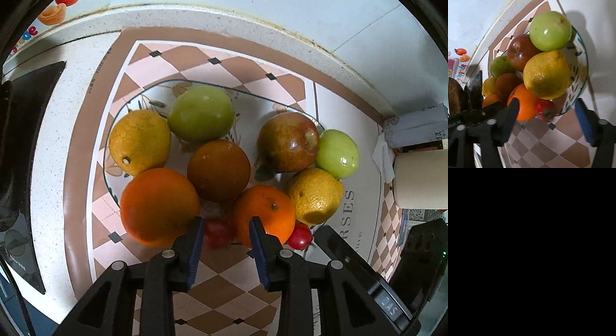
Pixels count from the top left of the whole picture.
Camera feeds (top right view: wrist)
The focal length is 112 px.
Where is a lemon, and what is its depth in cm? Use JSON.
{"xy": [546, 74], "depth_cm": 11.7}
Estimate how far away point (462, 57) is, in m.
0.421
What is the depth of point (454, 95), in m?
0.325
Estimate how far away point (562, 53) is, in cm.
12.4
